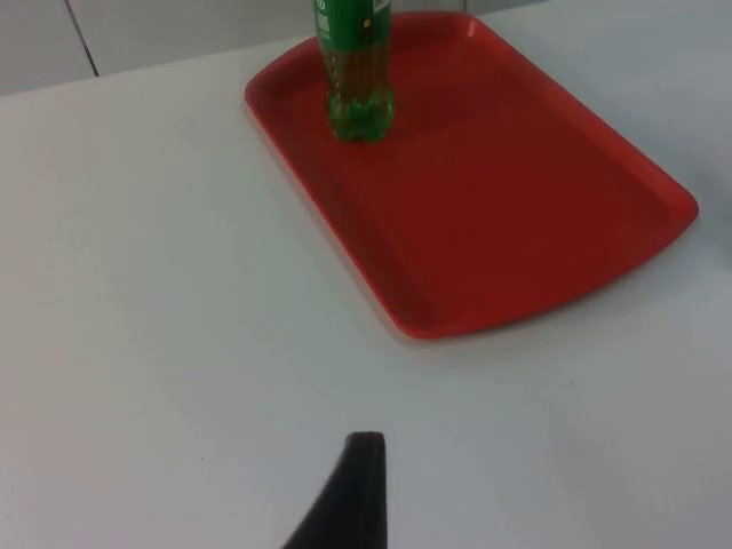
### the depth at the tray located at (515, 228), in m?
It's about 0.549m away.

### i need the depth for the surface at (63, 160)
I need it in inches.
I'd estimate 25.0in.

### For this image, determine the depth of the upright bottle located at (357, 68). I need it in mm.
About 565mm.

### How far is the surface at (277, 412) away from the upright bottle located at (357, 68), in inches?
I'd say 11.2in.

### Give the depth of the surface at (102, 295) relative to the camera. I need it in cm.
The camera is 52.9cm from the surface at (102, 295).

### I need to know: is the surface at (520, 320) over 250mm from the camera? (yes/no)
Yes

